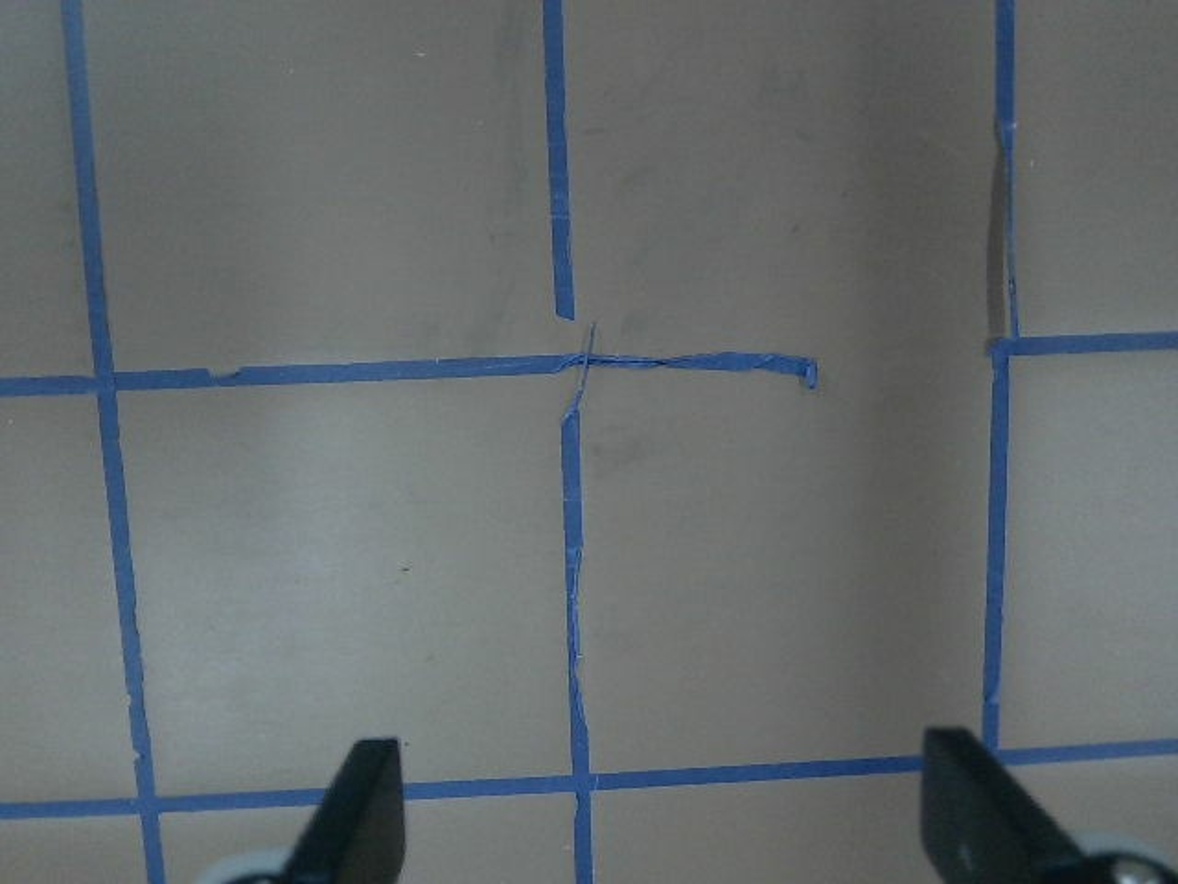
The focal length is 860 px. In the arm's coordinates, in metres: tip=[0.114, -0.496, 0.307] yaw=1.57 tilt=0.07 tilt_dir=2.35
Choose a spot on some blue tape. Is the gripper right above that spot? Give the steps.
Blue tape: at (96, 304)
Where the gripper would land: (593, 518)
Gap right in the picture: about -0.256 m
Gap up in the picture: about 0.119 m
Picture right, in the arm's axes = (cos(yaw), sin(yaw)) = (cos(1.57), sin(1.57)) = (0.001, 1.000)
Picture up, in the arm's axes = (-sin(yaw), cos(yaw)) = (-1.000, 0.001)
Move = gap right * picture right + gap up * picture up = -0.256 * (0.001, 1.000) + 0.119 * (-1.000, 0.001) = (-0.119, -0.256) m
Target = tip + move = (0.114, -0.496) + (-0.119, -0.256) = (-0.005, -0.752) m
Length of the move = sqrt((-0.119)^2 + (-0.256)^2) = 0.282 m
Lined up (within 0.02 m)? 0.282 >= 0.02, so no
